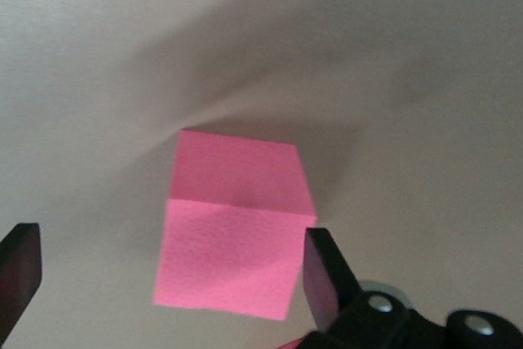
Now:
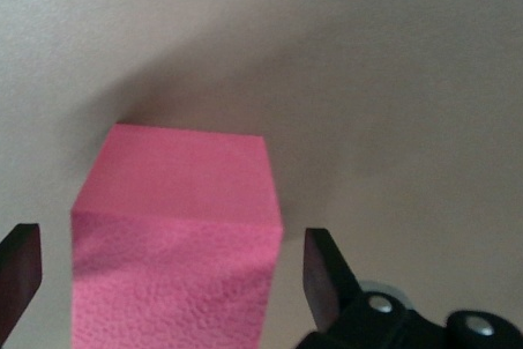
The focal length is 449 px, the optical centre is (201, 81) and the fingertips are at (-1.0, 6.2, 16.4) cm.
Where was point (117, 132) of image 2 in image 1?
[182, 137]
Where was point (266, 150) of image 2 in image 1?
[298, 155]
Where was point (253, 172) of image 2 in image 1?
[290, 174]
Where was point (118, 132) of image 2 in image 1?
[183, 137]
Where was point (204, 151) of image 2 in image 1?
[251, 155]
